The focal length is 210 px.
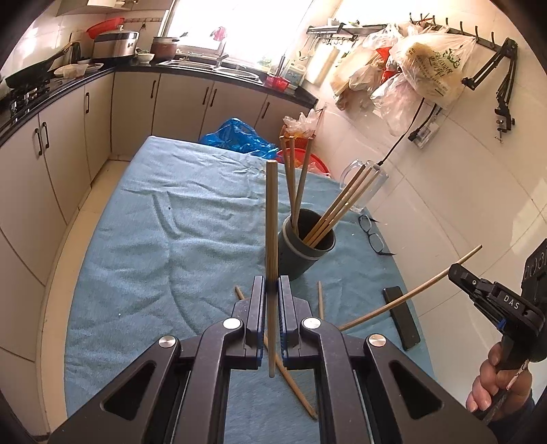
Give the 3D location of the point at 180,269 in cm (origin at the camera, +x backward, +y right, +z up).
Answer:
(-28.6, -13.5, -6.1)

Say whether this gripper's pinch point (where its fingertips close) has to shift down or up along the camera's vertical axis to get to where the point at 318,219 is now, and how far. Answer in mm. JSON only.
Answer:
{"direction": "up", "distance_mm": 49}

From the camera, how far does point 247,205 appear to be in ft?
1.427

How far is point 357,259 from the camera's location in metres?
0.467

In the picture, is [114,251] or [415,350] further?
[415,350]

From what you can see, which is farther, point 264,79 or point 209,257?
point 264,79

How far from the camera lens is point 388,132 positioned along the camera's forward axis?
28.30 inches

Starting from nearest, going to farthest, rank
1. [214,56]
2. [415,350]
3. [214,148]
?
[415,350] → [214,148] → [214,56]

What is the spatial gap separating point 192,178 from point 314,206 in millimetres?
309

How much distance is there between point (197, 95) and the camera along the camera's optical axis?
1.106 meters

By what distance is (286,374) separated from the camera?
0.236 metres

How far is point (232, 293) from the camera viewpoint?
29.7 centimetres

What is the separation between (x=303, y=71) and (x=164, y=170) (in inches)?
64.03

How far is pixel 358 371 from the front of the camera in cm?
6.3

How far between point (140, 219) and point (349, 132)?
1.017 meters

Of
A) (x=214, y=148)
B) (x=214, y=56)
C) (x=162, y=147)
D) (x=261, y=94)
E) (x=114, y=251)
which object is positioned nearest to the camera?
(x=114, y=251)

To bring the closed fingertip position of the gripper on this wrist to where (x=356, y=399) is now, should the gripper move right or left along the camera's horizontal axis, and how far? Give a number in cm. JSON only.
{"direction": "right", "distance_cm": 2.4}

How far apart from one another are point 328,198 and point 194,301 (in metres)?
0.472

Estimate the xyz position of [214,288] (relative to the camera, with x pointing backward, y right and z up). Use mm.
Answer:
(-291, -84, -89)

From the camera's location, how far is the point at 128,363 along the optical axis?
0.167 metres

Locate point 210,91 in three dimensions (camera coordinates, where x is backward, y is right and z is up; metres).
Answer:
(-1.105, -0.397, 0.880)

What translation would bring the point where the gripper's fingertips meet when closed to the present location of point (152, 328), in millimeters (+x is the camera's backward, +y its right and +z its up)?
(-83, -151, -92)

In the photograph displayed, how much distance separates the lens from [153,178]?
1.238 ft

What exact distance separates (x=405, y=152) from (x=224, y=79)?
112.2 cm

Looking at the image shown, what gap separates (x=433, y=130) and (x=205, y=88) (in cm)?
126.9

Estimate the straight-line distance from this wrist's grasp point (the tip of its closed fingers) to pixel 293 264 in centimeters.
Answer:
18.8
